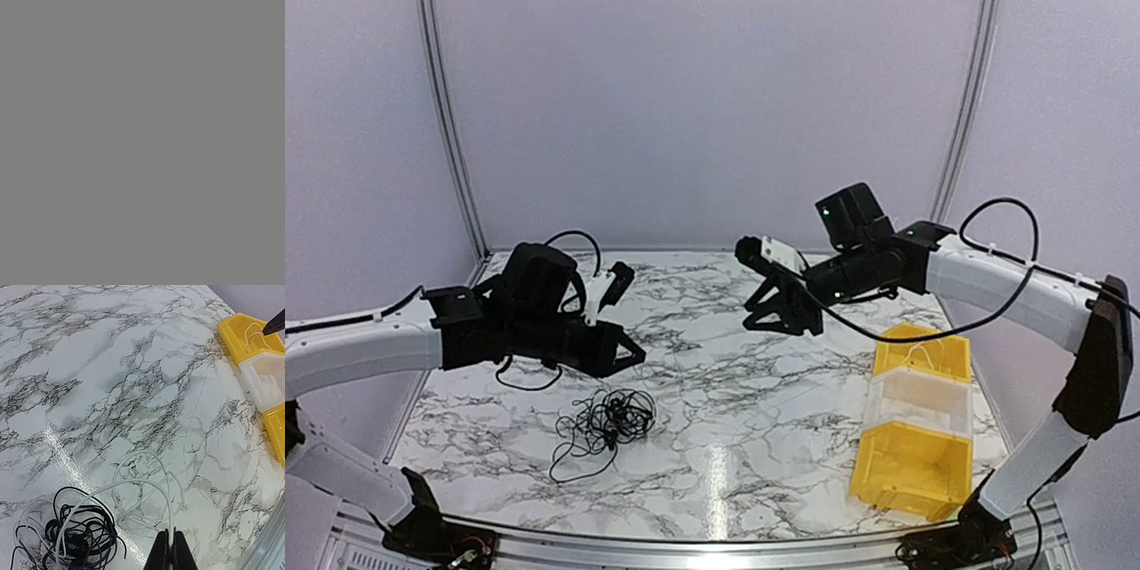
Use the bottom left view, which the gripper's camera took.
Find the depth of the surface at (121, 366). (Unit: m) about 0.342 m
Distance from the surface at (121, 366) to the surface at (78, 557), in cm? about 28.5 cm
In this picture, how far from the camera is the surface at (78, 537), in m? about 0.219 m
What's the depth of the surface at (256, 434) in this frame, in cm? about 38.6 cm
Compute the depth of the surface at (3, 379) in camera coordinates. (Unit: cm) about 27.0 cm
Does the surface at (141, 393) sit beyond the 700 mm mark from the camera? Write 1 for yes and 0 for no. 0
